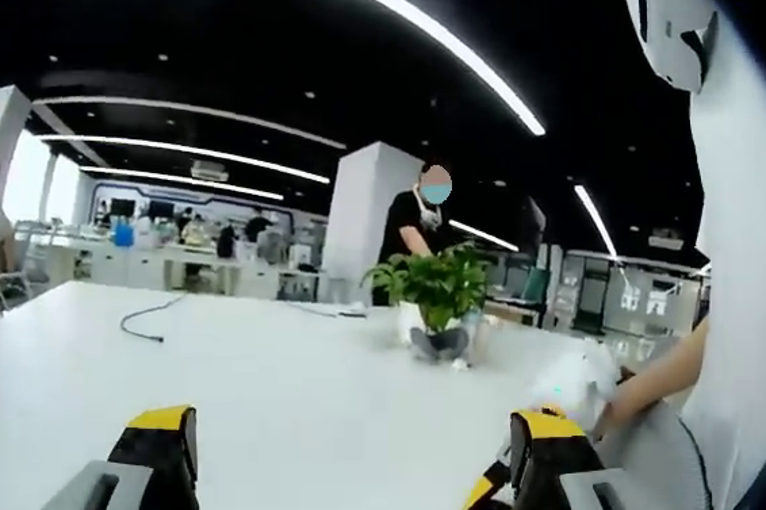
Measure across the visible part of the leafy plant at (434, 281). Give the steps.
Real span ≈ 22.5 cm
Edges: (416, 255), (458, 316)
Span in the image = sqrt((458 - 416)^2 + (316 - 255)^2) = 74 px
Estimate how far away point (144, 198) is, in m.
4.090
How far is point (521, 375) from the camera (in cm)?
66.8
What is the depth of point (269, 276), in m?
2.706
